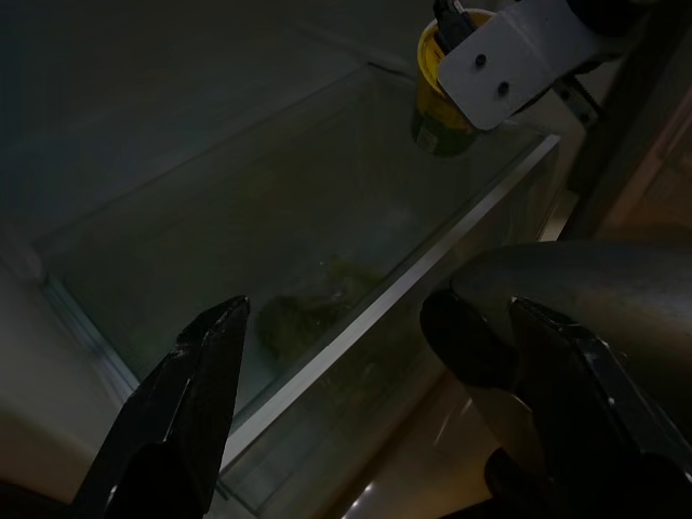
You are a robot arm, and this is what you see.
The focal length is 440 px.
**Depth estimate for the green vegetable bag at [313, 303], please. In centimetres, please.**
It's 48.2 cm away.

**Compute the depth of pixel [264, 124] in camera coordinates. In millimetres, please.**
Approximately 480 mm.

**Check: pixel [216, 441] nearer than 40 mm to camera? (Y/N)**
N.

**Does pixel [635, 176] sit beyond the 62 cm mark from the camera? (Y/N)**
N.

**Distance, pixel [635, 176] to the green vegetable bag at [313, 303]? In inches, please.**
They're about 13.7 in apart.

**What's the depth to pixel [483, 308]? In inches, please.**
Somewhere near 11.7 in.

